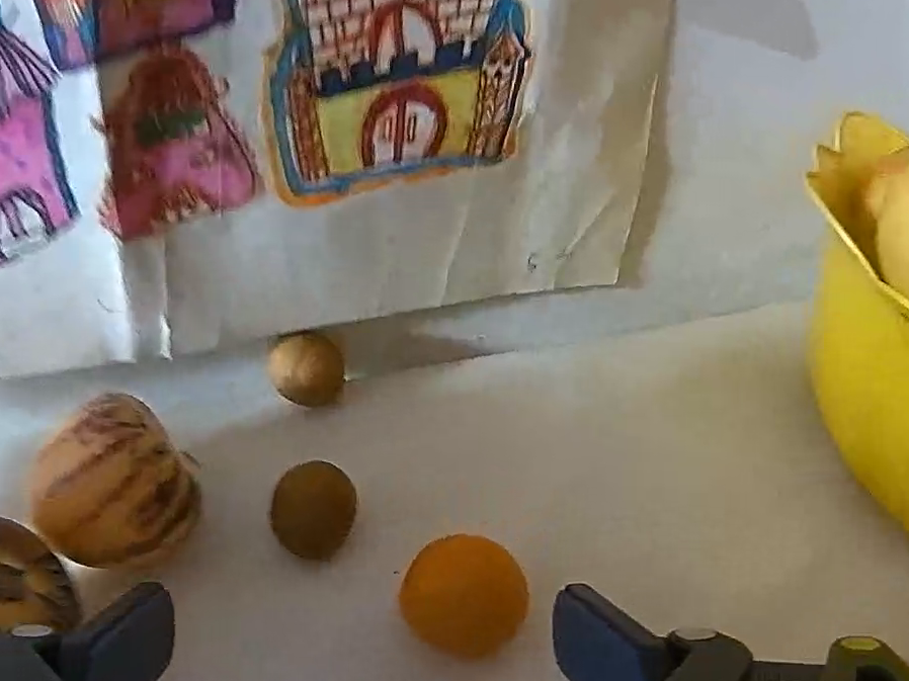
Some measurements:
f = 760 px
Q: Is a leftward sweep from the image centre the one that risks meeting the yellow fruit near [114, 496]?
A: yes
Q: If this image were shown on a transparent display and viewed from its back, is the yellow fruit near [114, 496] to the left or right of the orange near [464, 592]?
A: right
